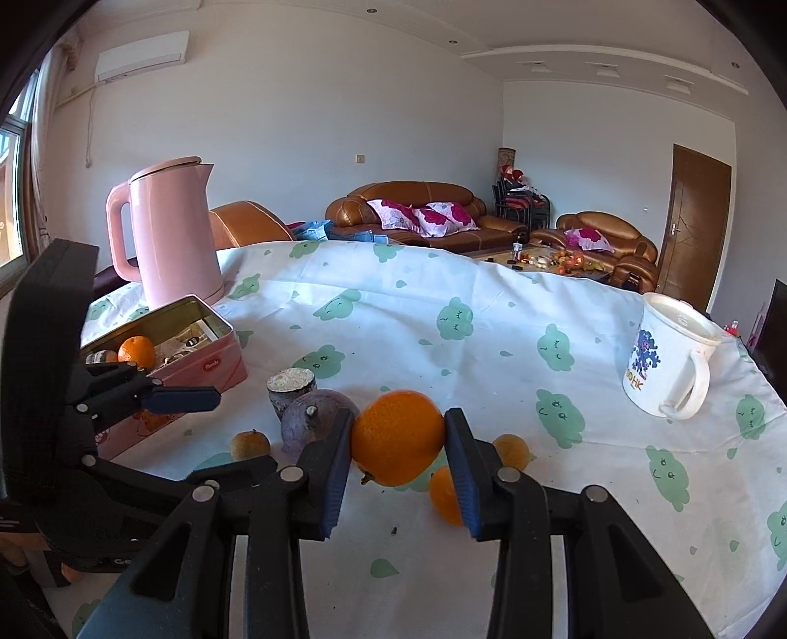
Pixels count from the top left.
> Turn the photo upside down with a half-turn. Is the pink kettle then to the left or right of the large orange at pixel (400,431)?
Right.
> After the wrist spins the camera 360 degrees about its viewing axis, where does the pink kettle appear, left or right?
Left.
> If this photo were printed on thin paper, held up to a light and viewed from the back, on which side would the brown fruit at pixel (247,445) be: left or right?
Right.
> As a diptych made by cutting this image in two, which panel omits the brown fruit at pixel (247,445), left or right?
Right.
> Scanning upward from the bottom edge of the image, which of the large orange at pixel (400,431) or the pink kettle do you hit first?
The large orange.
> If a grayscale depth render shows close things white and distant things black, which would be whiter, the brown fruit at pixel (247,445) or the large orange at pixel (400,431)?
The large orange.
